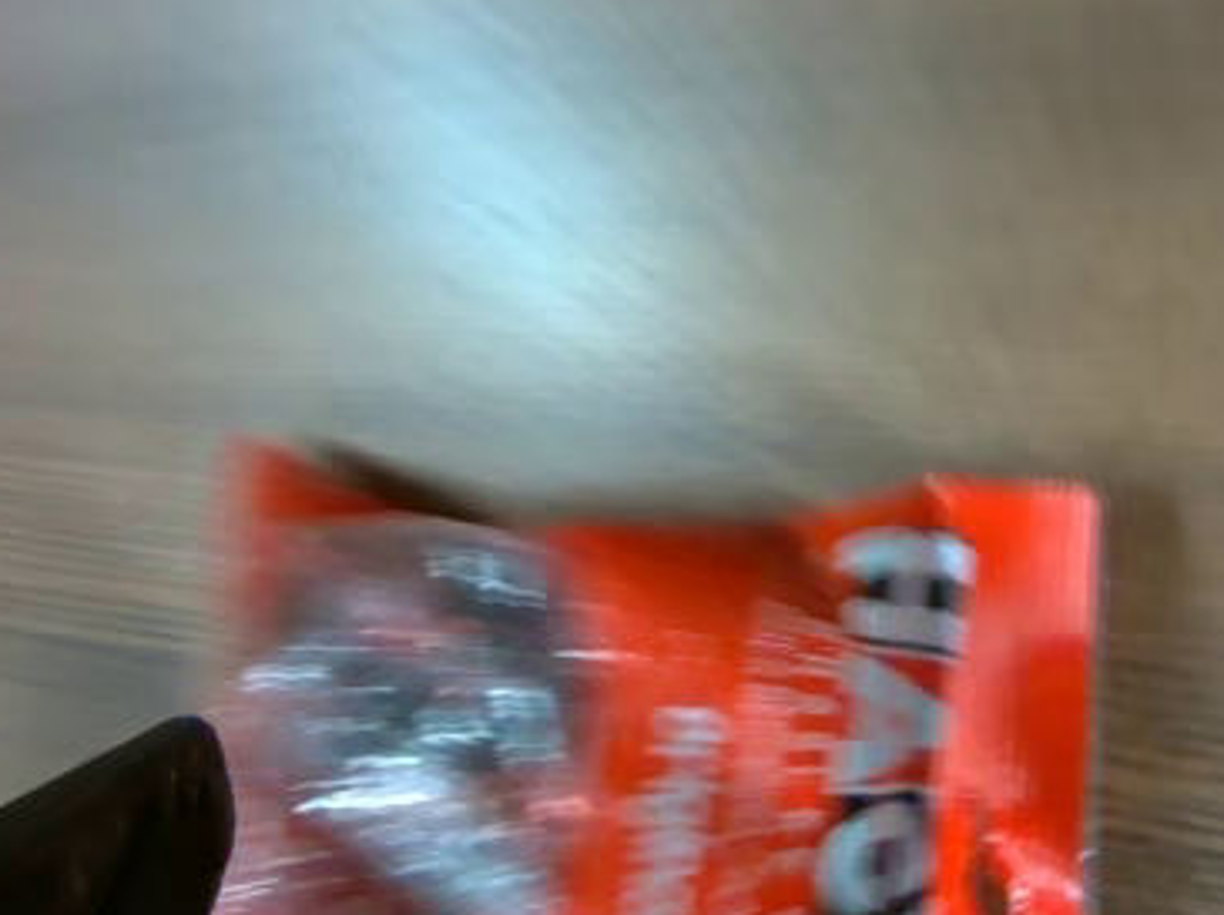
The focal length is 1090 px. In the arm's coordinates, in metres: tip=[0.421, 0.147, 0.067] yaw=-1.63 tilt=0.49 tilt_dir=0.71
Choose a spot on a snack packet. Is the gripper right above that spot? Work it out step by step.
Snack packet: pixel (528, 708)
Going straight down, the gripper lands at: (906, 592)
Gap right in the picture ≈ -0.059 m
Gap up in the picture ≈ -0.025 m
Picture right, in the arm's axes = (cos(yaw), sin(yaw)) = (cos(-1.63), sin(-1.63)) = (-0.059, -0.998)
Picture up, in the arm's axes = (-sin(yaw), cos(yaw)) = (0.998, -0.059)
Move = gap right · picture right + gap up · picture up = -0.059 · (-0.059, -0.998) + (-0.025) · (0.998, -0.059) = (-0.021, 0.060) m
Goal = tip + move = (0.421, 0.147) + (-0.021, 0.060) = (0.400, 0.207) m
Distance to move = √((-0.021)² + 0.060²) = 0.064 m
Lined up (within 0.02 m)? 0.064 ≥ 0.02, so no
